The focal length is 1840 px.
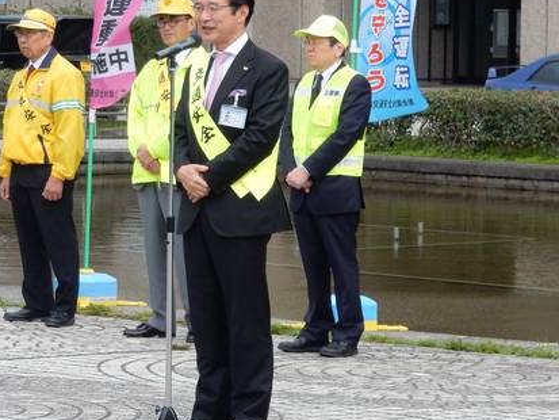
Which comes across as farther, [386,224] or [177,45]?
[386,224]

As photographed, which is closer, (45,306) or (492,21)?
(45,306)

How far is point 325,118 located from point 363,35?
1.89 m

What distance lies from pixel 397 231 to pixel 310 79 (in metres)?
7.95

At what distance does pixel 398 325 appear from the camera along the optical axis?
12.1 metres

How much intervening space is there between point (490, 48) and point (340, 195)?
3291 centimetres

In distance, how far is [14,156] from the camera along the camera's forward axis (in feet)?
37.0

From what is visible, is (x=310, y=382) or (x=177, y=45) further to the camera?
(x=310, y=382)

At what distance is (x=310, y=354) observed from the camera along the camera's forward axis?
406 inches

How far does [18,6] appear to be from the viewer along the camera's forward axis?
4206 centimetres

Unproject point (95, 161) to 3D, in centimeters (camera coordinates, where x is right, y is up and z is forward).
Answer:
(-252, 66, 2516)

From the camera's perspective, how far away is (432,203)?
21502mm

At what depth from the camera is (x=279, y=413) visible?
8.35 meters

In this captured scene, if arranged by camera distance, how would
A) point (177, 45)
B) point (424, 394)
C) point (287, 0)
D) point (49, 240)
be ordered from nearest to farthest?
point (177, 45) < point (424, 394) < point (49, 240) < point (287, 0)

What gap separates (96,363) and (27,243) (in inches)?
74.2

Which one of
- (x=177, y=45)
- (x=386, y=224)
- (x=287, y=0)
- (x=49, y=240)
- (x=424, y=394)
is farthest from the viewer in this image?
(x=287, y=0)

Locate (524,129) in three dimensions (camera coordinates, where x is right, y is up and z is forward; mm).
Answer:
(3242, 1066, 24500)

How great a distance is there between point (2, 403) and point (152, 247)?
2612mm

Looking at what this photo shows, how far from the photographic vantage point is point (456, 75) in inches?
1660

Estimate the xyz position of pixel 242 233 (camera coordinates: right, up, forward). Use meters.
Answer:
(-0.15, -0.10, 7.59)

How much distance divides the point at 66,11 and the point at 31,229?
26363 mm

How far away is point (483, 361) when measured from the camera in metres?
10.1

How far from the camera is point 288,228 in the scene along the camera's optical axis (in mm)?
7808
